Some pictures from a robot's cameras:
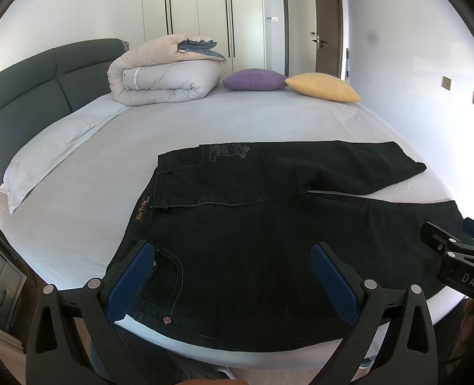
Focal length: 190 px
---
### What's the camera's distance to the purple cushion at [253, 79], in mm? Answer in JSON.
{"answer_mm": 956}

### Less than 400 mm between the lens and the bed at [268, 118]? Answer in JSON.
{"answer": false}

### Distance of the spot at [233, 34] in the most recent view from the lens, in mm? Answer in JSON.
{"answer_mm": 1815}

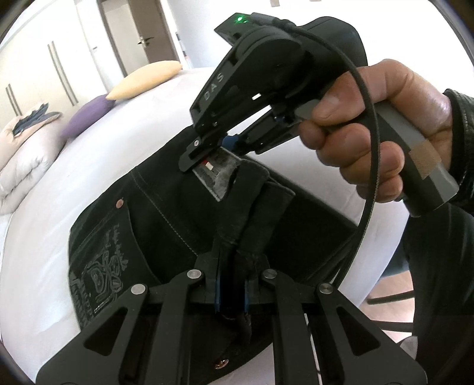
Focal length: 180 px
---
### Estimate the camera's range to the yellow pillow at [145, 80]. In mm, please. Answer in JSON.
{"answer_mm": 647}

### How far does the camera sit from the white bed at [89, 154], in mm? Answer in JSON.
{"answer_mm": 415}

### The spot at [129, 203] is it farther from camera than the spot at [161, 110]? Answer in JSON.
{"answer": false}

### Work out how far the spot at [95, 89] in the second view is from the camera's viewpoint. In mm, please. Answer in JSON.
{"answer_mm": 1537}

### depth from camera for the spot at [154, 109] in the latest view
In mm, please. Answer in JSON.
{"answer_mm": 477}

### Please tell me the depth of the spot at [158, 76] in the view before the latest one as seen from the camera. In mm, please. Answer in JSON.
{"answer_mm": 832}

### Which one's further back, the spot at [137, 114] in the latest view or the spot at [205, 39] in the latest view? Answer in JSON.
{"answer": "spot at [205, 39] in the latest view"}

